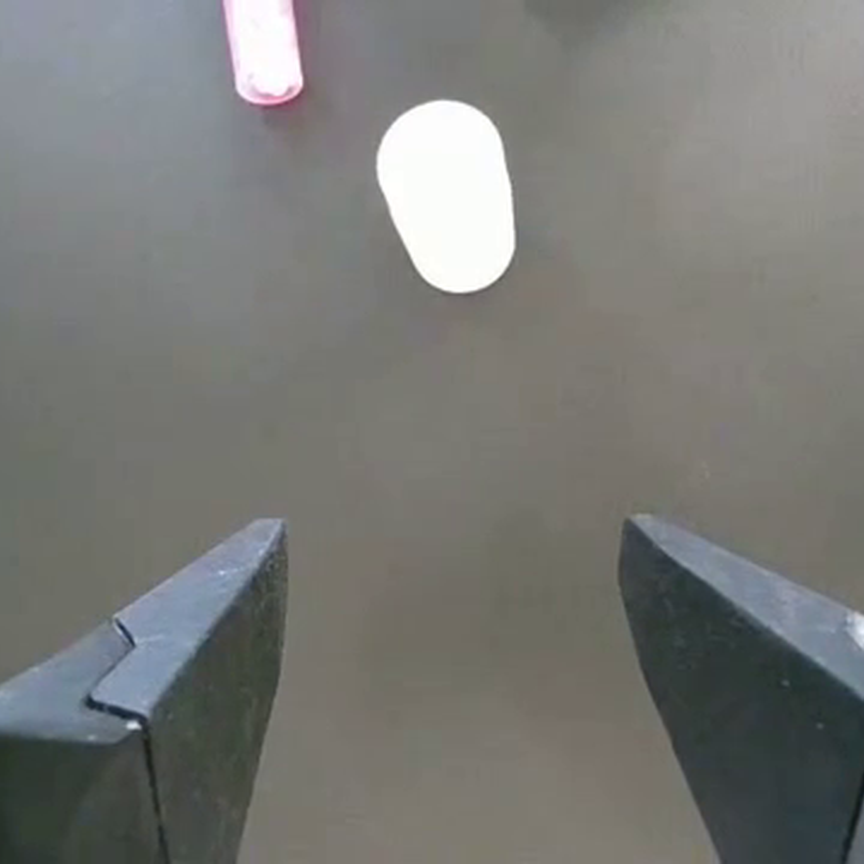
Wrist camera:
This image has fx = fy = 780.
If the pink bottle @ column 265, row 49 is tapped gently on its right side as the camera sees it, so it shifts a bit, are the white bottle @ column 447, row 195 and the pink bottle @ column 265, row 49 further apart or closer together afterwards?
Further apart.
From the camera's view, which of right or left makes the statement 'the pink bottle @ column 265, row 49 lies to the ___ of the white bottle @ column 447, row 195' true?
Left.
